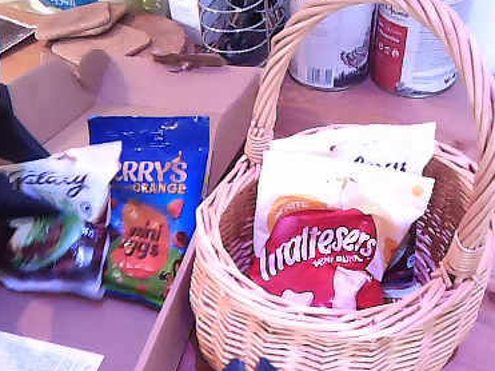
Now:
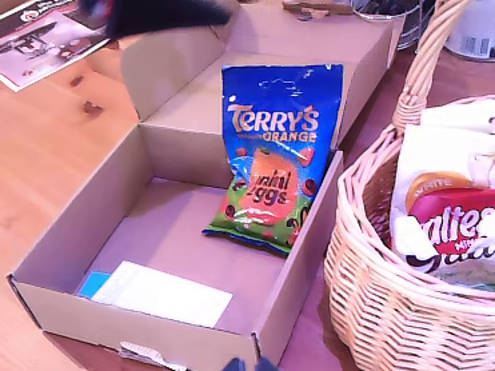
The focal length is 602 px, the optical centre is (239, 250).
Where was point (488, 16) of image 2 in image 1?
[329, 49]
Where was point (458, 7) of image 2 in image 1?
[290, 46]
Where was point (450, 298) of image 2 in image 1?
[301, 318]
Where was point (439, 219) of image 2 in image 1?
[299, 238]
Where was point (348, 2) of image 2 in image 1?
[201, 37]
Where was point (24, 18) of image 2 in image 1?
out of view
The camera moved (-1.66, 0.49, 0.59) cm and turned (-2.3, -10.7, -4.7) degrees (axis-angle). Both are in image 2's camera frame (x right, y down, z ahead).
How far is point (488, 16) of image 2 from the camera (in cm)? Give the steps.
Same point in image 1: (329, 49)
Lens distortion: small
With the camera's turn undone = (329, 49) rotated by (2.3, 10.7, 4.7) degrees = (470, 24)
Shift in x = 470 − 488 = -18 px
Pixels from centre = 470 − 239 = 231 px
Depth = (focal length × move right − pixels from centre × move ahead) ÷ shift = (602 × (-1.66) − 231 × 0.59) ÷ (-18) = (-999.32 − 136.29) ÷ (-18) = -1135.61 ÷ (-18) = 63.1 cm
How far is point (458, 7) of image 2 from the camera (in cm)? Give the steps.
Same point in image 1: (290, 46)
Lens distortion: small
With the camera's turn undone = (290, 46) rotated by (2.3, 10.7, 4.7) degrees = (427, 20)
Shift in x = 427 − 458 = -31 px
Pixels from centre = 427 − 239 = 188 px
Depth = (focal length × move right − pixels from centre × move ahead) ÷ shift = (602 × (-1.66) − 188 × 0.59) ÷ (-31) = (-999.32 − 110.92) ÷ (-31) = -1110.24 ÷ (-31) = 35.8 cm
